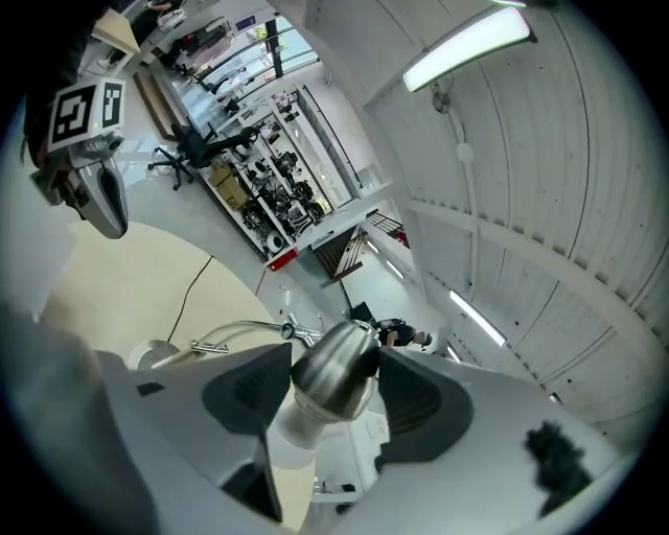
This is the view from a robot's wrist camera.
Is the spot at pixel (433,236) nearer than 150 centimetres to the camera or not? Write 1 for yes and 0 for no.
0

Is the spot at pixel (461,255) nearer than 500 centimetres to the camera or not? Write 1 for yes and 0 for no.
1

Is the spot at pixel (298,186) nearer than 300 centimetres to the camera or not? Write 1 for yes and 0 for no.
1

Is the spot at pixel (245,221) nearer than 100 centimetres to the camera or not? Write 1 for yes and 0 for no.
0

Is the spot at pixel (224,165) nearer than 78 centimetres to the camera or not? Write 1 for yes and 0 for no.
0

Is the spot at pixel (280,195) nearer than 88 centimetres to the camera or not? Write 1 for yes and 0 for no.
0

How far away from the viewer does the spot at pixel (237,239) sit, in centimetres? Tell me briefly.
Around 208 centimetres.

